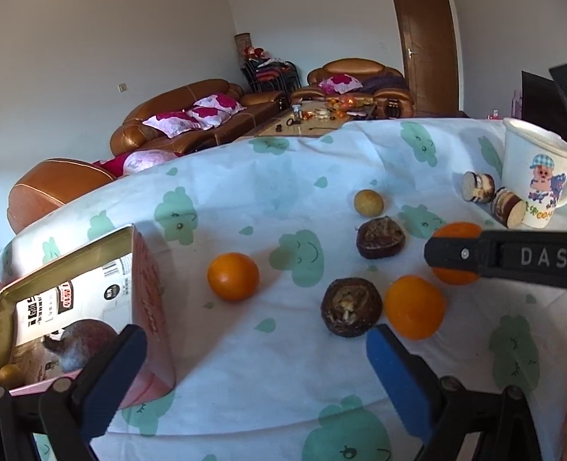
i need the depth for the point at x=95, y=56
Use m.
1.755 m

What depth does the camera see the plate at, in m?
I can't find the plate in this picture.

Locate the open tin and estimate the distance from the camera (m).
x=87, y=298, 0.209 m

